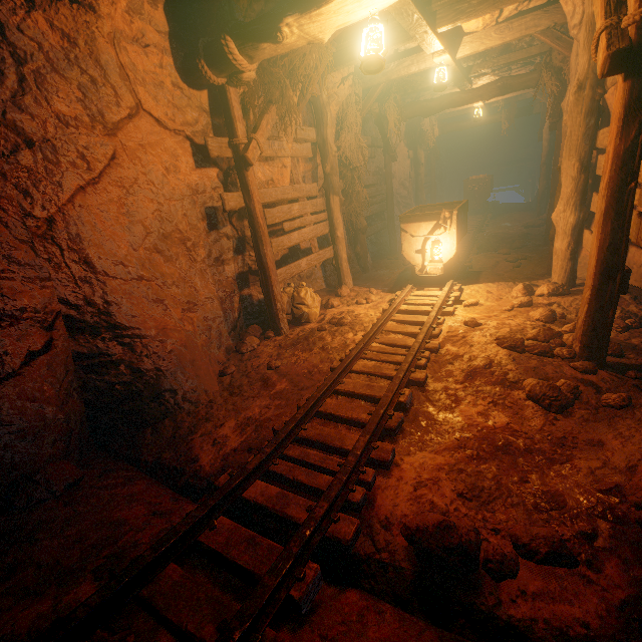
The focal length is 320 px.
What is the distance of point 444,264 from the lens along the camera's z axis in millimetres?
6254

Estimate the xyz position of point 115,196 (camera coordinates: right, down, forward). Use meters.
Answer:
(-2.24, -1.36, 3.50)

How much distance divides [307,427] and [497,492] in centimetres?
161

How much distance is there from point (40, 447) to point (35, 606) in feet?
4.74

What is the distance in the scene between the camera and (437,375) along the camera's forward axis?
380 centimetres

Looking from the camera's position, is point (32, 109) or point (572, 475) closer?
point (572, 475)

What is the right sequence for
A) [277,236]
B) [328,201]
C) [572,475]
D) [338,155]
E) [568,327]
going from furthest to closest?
[338,155] > [328,201] > [277,236] > [568,327] > [572,475]

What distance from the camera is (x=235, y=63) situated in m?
3.69

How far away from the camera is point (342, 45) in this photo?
5129 mm

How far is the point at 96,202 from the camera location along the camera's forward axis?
3.31 metres

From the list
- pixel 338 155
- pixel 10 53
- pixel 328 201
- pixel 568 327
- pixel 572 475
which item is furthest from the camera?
pixel 338 155

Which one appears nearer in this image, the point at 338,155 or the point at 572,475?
the point at 572,475

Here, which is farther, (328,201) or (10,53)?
(328,201)

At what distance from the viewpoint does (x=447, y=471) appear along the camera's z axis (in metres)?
2.47

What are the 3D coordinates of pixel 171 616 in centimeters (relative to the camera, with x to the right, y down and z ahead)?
(-75, 148, 161)

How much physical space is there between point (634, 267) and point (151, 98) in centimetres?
690

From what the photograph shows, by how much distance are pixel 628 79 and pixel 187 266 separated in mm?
4844

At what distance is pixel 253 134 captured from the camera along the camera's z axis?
4.43 m

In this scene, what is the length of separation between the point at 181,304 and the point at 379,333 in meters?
2.82

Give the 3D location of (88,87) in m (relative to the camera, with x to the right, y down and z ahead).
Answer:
(-2.30, -2.31, 3.18)

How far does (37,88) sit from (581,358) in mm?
5863

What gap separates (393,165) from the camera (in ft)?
36.9

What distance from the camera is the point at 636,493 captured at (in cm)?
196
